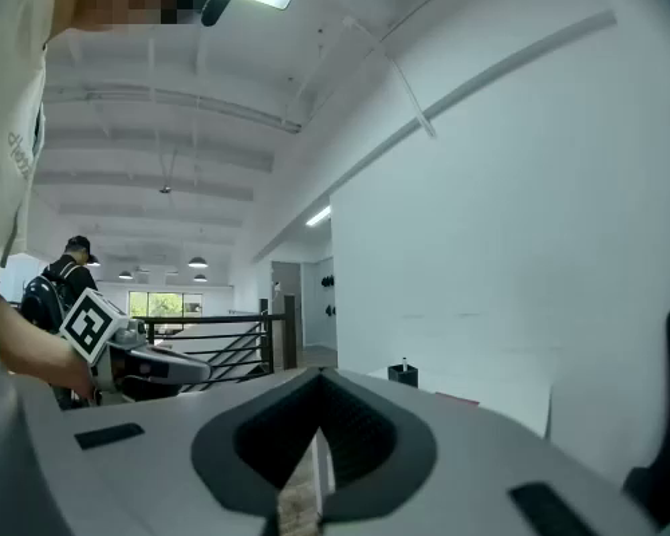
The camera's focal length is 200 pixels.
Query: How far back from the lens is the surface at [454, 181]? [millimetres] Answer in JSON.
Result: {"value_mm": 615}
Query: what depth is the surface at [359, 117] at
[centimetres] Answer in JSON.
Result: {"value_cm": 94.3}
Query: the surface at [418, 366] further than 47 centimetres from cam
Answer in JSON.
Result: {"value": true}
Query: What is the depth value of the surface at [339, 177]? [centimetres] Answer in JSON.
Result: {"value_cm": 109.8}
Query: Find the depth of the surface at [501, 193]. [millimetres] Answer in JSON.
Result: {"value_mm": 495}
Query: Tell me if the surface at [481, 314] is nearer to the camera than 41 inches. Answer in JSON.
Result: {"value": true}
